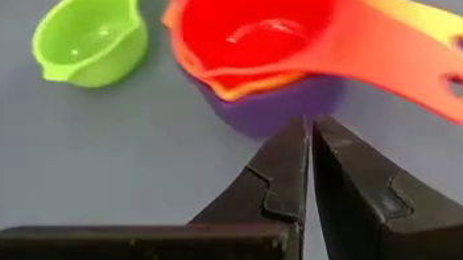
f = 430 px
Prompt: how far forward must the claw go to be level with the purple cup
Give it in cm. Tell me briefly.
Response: Something like 7.9 centimeters.

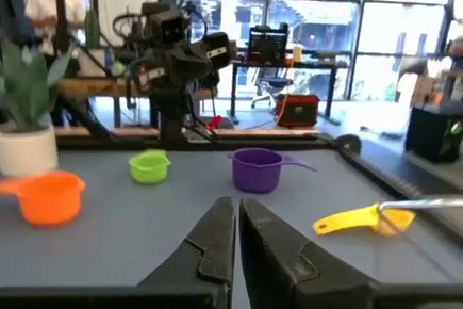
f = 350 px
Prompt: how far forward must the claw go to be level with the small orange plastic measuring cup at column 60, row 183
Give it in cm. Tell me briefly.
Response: Something like 33.9 centimeters.

